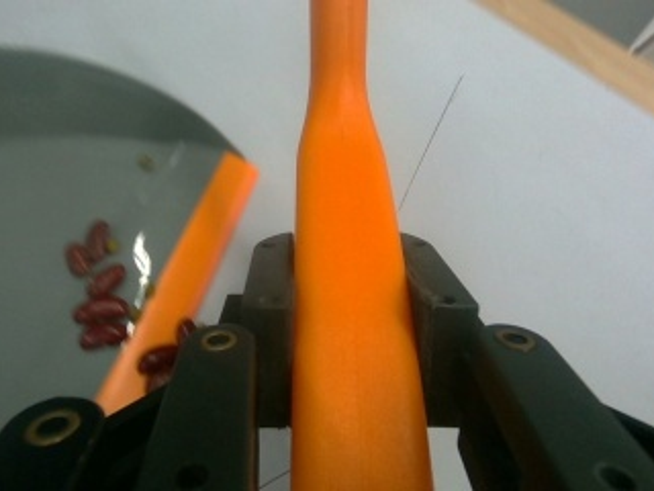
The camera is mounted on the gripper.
What is the Euclidean distance between the spot at pixel (424,383) and the handle at (348,254)?
A. 47 mm
B. 128 mm
C. 77 mm
D. 28 mm
D
What is the Euclidean distance between the spot at pixel (125,344) and the spot at pixel (499,27)?
A. 295 mm
B. 167 mm
A
What is the Euclidean distance between the spot at pixel (189,162) and the spot at pixel (546,258)?
A. 166 mm
B. 246 mm
C. 76 mm
D. 112 mm
A
What is the Euclidean distance between the spot at pixel (180,316) and the spot at pixel (532,226)?
A. 162 mm
B. 97 mm
C. 268 mm
D. 446 mm
A
Give me the depth of the spot at pixel (532,226).
A. 213 mm
B. 393 mm
A
How much distance separates the camera from the handle at (348,254)?
A. 90 mm
B. 50 mm
C. 163 mm
A
